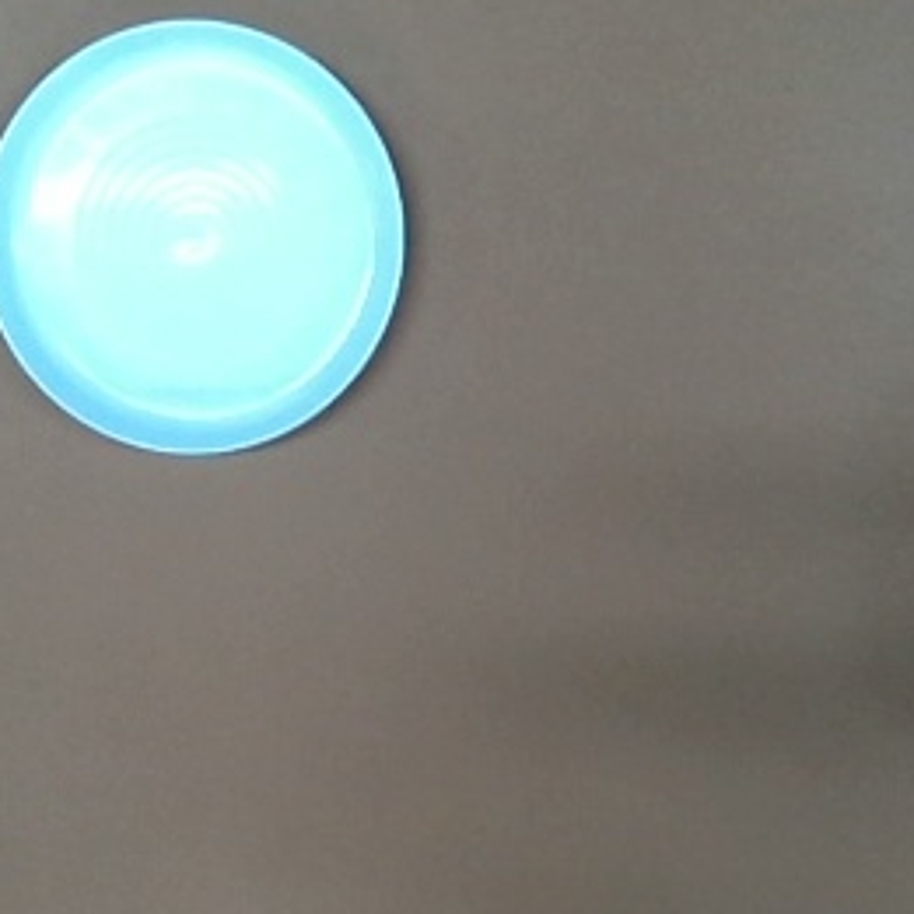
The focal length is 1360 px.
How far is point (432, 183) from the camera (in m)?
0.59
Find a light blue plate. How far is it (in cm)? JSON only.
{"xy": [190, 239], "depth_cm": 59.4}
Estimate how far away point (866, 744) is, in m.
0.62
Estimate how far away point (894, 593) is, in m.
0.61
